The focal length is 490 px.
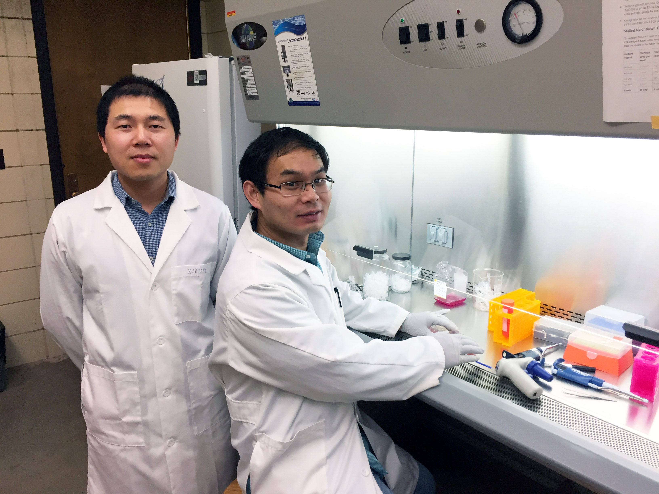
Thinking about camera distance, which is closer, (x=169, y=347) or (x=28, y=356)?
(x=169, y=347)

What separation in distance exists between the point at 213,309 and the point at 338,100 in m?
0.74

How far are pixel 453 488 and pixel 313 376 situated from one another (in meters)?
1.09

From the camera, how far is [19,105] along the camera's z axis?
2732 millimetres

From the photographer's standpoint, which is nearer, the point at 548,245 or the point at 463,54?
the point at 463,54

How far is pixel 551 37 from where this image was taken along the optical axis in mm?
963

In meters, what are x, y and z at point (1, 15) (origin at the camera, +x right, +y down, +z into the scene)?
(-1.74, -1.23, 2.61)

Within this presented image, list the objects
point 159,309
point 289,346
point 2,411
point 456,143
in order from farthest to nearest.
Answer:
1. point 2,411
2. point 456,143
3. point 159,309
4. point 289,346

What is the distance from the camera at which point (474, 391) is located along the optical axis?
1.15 m

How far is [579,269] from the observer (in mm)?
1499

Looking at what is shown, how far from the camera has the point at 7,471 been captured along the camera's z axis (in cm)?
226

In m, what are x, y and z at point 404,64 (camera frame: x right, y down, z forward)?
(0.19, -0.46, 1.23)

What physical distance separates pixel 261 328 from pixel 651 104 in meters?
0.87

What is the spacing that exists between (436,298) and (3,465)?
2152 millimetres

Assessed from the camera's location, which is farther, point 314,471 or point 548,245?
point 548,245

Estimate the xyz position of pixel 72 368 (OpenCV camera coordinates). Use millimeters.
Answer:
(-1611, 764, 3080)

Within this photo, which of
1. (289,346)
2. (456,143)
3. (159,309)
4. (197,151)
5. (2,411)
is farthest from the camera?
(2,411)

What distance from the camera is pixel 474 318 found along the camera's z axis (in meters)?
1.59

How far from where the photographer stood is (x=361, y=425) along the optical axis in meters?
1.34

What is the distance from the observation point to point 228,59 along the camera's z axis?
2055mm

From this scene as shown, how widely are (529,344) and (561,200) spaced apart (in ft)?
1.50

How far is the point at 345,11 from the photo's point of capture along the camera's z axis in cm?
126

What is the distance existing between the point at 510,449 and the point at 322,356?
1.24 m
